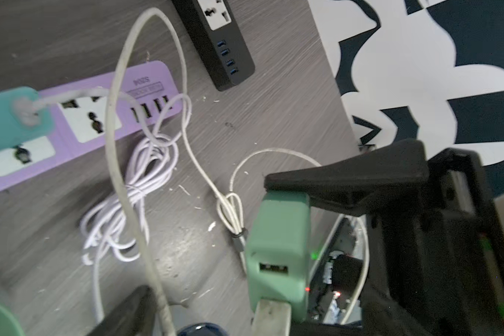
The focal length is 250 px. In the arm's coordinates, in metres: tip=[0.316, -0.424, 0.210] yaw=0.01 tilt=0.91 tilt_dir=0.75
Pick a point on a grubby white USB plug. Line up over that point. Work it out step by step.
Grubby white USB plug: pixel (269, 321)
Where the gripper would land: (252, 300)
Gap right in the image: about 0.001 m
Gap up in the image: about -0.005 m
Image right, in the arm's axes = (cos(yaw), sin(yaw)) = (cos(0.01), sin(0.01)) = (1.000, 0.010)
Image up, in the arm's axes = (-sin(yaw), cos(yaw)) = (-0.010, 1.000)
Move = gap right * image right + gap up * image up = 0.001 * (1.000, 0.010) + (-0.005) * (-0.010, 1.000) = (0.001, -0.005) m
Goal = tip + move = (0.316, -0.424) + (0.001, -0.005) = (0.317, -0.429) m
Distance to move = sqrt(0.001^2 + (-0.005)^2) = 0.005 m
Already lined up (within 0.02 m)? 0.005 < 0.02, so yes
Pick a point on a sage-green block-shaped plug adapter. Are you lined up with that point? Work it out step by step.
Sage-green block-shaped plug adapter: pixel (274, 223)
Where the gripper would land: (252, 300)
Gap right in the image: about 0.007 m
Gap up in the image: about 0.027 m
Image right, in the arm's axes = (cos(yaw), sin(yaw)) = (cos(0.01), sin(0.01)) = (1.000, 0.010)
Image up, in the arm's axes = (-sin(yaw), cos(yaw)) = (-0.010, 1.000)
Move = gap right * image right + gap up * image up = 0.007 * (1.000, 0.010) + 0.027 * (-0.010, 1.000) = (0.007, 0.027) m
Goal = tip + move = (0.316, -0.424) + (0.007, 0.027) = (0.323, -0.397) m
Distance to move = sqrt(0.007^2 + 0.027^2) = 0.028 m
Lined up (within 0.02 m)? 0.028 >= 0.02, so no
